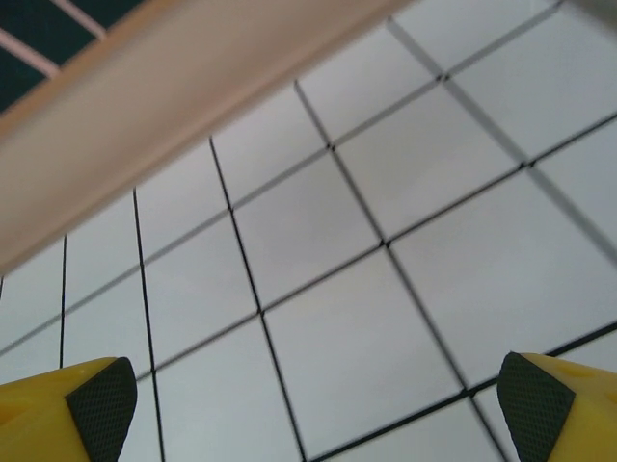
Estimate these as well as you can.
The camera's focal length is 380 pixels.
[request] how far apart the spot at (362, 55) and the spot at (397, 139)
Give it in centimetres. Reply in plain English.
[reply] The distance from the spot at (362, 55) to the spot at (397, 139) is 10.5 cm.
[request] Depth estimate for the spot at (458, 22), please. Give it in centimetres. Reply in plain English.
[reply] The distance from the camera to the spot at (458, 22) is 30.9 cm.
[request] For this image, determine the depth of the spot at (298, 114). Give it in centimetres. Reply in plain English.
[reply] The spot at (298, 114) appears at a camera distance of 34.2 cm.
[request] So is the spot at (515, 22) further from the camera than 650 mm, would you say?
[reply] No
